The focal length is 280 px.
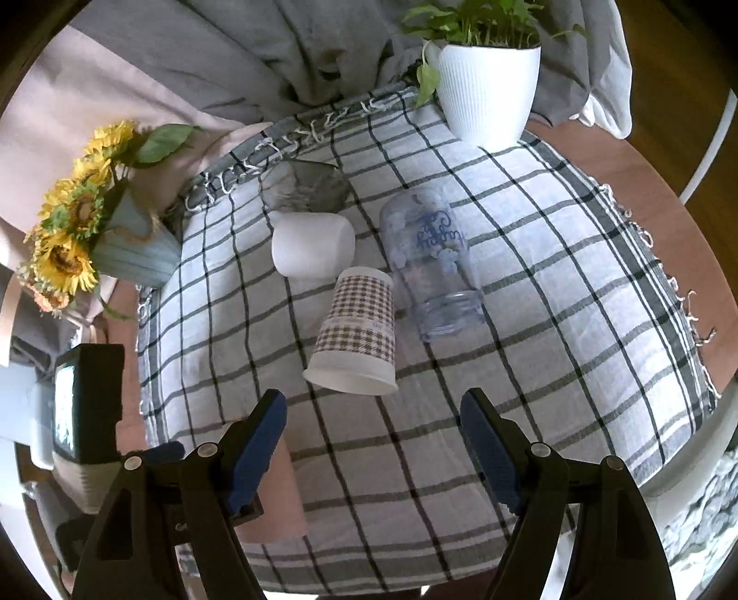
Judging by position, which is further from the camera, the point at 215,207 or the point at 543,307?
the point at 215,207

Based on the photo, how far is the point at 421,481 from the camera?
210mm

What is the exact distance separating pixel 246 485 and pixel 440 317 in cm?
17.2

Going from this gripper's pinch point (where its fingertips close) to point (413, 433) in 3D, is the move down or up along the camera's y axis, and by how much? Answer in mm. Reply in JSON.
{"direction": "down", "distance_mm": 62}

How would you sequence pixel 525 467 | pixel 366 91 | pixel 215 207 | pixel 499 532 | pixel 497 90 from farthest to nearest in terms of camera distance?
pixel 215 207, pixel 366 91, pixel 497 90, pixel 499 532, pixel 525 467

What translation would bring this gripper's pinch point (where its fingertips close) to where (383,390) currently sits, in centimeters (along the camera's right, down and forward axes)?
(0.7, 2.2, 9.3)

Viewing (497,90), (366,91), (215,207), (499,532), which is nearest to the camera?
(499,532)

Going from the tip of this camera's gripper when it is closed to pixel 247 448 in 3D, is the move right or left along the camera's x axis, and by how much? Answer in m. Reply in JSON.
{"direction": "left", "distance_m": 0.039}

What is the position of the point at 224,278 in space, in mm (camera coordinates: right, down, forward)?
(-200, -52, 345)

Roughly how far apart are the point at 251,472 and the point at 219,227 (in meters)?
0.42

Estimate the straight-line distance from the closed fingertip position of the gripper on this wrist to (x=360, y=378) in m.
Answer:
0.07

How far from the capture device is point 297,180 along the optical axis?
12.10 inches

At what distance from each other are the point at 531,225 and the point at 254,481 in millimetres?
316

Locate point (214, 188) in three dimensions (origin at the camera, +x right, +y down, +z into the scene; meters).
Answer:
(-0.278, -0.226, 0.406)

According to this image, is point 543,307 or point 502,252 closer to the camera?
point 543,307

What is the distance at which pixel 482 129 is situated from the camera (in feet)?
0.93

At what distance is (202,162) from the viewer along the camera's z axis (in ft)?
1.27

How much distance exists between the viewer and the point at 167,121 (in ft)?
0.91

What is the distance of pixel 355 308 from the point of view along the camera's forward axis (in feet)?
0.70

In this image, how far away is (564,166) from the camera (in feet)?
0.87

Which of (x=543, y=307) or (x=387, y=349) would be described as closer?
(x=387, y=349)

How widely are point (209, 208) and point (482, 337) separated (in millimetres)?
477

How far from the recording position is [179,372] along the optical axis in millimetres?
313

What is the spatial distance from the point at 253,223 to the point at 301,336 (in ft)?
0.65

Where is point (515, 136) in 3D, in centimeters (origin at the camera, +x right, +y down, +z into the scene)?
(19.1, -24.1, 28.7)

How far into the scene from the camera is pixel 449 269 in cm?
20.0

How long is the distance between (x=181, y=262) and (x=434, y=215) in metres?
0.41
